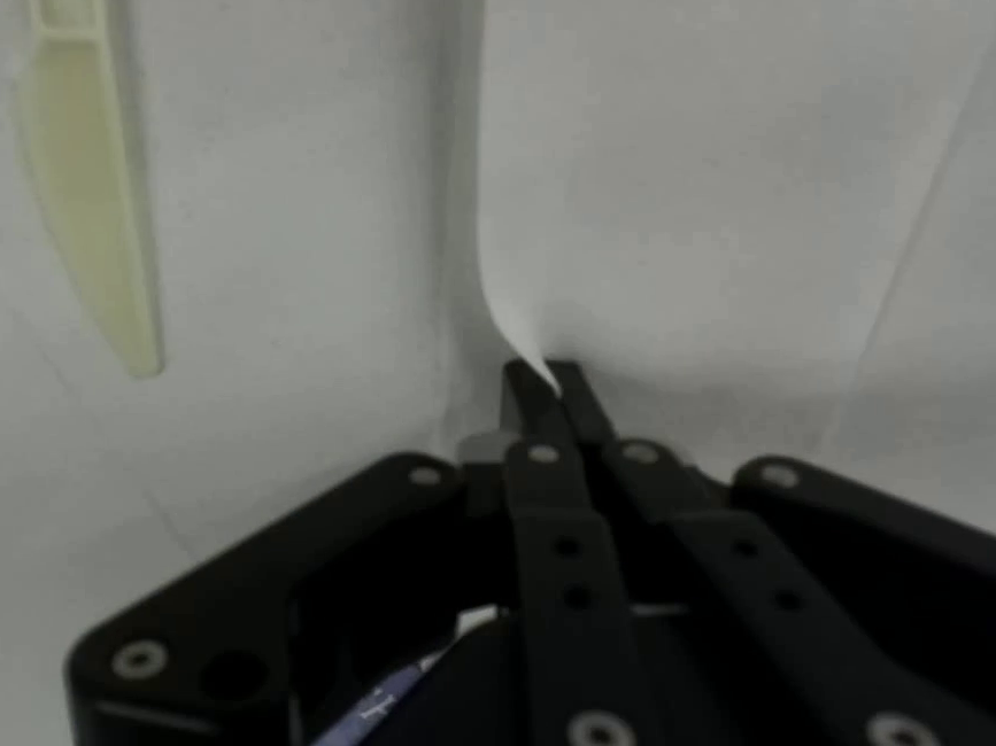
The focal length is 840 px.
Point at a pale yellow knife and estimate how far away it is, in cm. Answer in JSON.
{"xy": [92, 184], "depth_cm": 15.1}
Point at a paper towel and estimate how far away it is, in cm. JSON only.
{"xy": [702, 150], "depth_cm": 14.5}
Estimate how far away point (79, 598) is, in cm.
21.3
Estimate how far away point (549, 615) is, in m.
0.09
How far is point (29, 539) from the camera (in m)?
0.20
